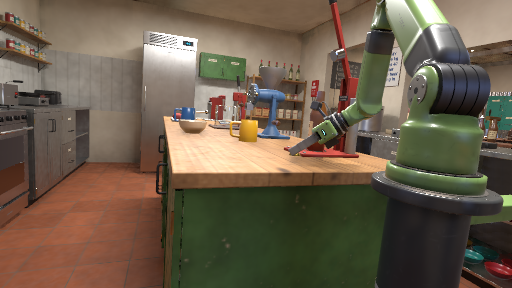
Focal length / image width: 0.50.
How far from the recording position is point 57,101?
3685 millimetres

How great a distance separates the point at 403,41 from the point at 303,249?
0.505 meters

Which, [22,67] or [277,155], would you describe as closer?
[277,155]

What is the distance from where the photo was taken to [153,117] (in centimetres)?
377.3

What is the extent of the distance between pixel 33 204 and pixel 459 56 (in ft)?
10.695

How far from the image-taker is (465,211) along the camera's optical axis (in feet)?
1.088

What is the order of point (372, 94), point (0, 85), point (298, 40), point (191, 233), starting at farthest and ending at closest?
1. point (298, 40)
2. point (0, 85)
3. point (372, 94)
4. point (191, 233)

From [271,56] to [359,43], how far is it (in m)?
1.821

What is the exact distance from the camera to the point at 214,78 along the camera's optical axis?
4.682 m

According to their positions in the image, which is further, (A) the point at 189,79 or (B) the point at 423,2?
(A) the point at 189,79

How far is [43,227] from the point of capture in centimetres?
207.5

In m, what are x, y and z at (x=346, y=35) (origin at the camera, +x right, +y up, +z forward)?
(1.360, 1.630, 3.980)

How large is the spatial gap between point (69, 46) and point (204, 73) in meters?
2.029

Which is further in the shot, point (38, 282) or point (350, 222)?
point (38, 282)

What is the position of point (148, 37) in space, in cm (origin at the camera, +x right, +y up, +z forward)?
(-146.6, 145.2, 361.2)

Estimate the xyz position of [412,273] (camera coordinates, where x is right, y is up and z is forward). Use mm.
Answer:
(228, -189, 386)

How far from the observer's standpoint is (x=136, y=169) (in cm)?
408.5

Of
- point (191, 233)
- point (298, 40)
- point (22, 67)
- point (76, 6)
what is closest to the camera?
point (191, 233)

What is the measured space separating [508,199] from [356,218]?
321 millimetres

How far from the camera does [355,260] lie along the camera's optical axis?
720 mm

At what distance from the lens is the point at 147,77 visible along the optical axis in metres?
3.674

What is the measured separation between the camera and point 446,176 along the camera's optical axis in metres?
0.352

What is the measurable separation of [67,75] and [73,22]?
795 mm
